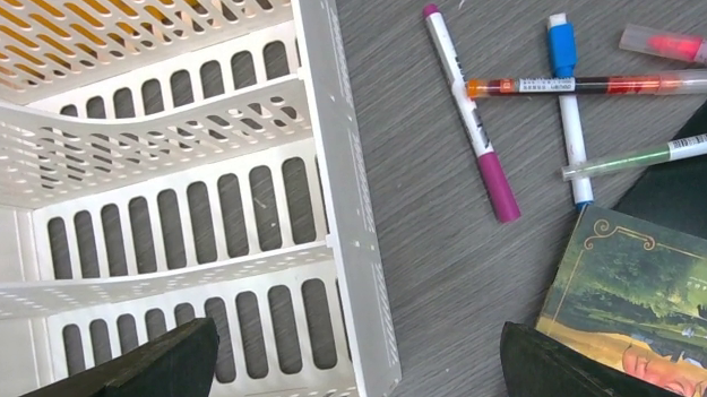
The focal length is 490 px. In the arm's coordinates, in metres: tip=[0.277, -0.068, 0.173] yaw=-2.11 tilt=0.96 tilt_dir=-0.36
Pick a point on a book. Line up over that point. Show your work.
Book: pixel (699, 316)
Spot straight below the gripper: (420, 314)
Error right in the image ~ 0.146 m
Error up in the image ~ 0.001 m
Image right, in the arm's axes = (cos(yaw), sin(yaw)) = (cos(-2.11), sin(-2.11)) = (-0.513, -0.858)
Image up, in the arm's axes = (-sin(yaw), cos(yaw)) = (0.858, -0.513)
Move = error right * image right + error up * image up = 0.146 * (-0.513, -0.858) + 0.001 * (0.858, -0.513) = (-0.074, -0.126) m
Target = tip + move = (0.277, -0.068) + (-0.074, -0.126) = (0.203, -0.194) m
Length of the move = sqrt((-0.074)**2 + (-0.126)**2) = 0.146 m
Already lined up (within 0.02 m)? 0.146 >= 0.02, so no
